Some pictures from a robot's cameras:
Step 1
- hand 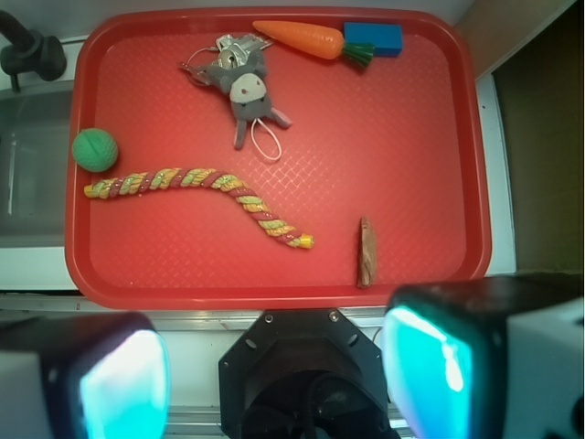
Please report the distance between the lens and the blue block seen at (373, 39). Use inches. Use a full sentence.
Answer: The depth of the blue block seen at (373, 39) is 11.8 inches.
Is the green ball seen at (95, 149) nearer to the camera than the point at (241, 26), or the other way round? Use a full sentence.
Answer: Between the point at (241, 26) and the green ball seen at (95, 149), the lens is nearest to the green ball seen at (95, 149).
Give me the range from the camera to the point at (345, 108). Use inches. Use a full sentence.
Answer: The camera sees the point at (345, 108) at a depth of 12.0 inches.
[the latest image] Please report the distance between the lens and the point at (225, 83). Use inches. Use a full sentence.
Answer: The point at (225, 83) lies at roughly 10.8 inches from the camera.
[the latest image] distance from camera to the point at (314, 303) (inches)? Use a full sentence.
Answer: From where the picture was taken, the point at (314, 303) is about 10.8 inches away.
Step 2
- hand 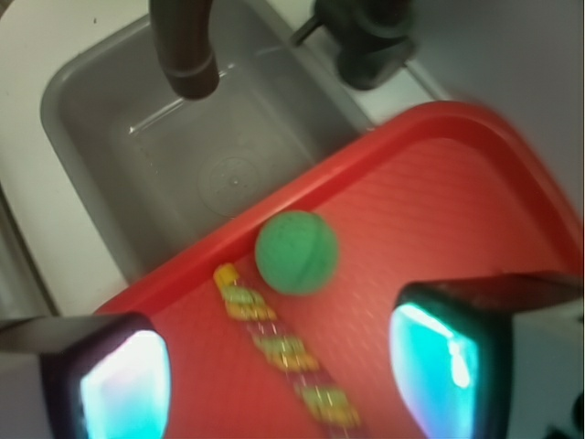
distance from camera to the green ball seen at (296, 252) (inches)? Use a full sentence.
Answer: Judging by eye, the green ball seen at (296, 252) is 5.3 inches from the camera.
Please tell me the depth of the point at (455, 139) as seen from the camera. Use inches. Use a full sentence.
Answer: From where the picture was taken, the point at (455, 139) is about 7.2 inches away.
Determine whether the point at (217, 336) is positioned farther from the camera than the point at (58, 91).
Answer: no
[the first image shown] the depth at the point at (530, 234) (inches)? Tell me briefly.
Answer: The point at (530, 234) is at a depth of 11.1 inches.
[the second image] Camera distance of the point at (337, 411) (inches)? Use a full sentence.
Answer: The range from the camera to the point at (337, 411) is 5.5 inches.
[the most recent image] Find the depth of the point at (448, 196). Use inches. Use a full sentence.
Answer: The camera sees the point at (448, 196) at a depth of 6.9 inches.
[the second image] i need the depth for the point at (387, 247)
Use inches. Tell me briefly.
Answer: The point at (387, 247) is at a depth of 6.6 inches.
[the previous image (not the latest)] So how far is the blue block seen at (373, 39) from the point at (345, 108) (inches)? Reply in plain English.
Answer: Straight-line distance, the blue block seen at (373, 39) to the point at (345, 108): 3.0 inches.
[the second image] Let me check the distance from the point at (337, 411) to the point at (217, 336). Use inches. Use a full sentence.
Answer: The distance separating the point at (337, 411) and the point at (217, 336) is roughly 2.8 inches.
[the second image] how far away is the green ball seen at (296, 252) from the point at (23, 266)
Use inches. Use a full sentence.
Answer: Going straight from the point at (23, 266) to the green ball seen at (296, 252) covers 6.3 inches.
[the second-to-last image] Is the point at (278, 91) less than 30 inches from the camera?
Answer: yes
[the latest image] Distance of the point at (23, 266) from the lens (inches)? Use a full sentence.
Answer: The camera sees the point at (23, 266) at a depth of 6.5 inches.
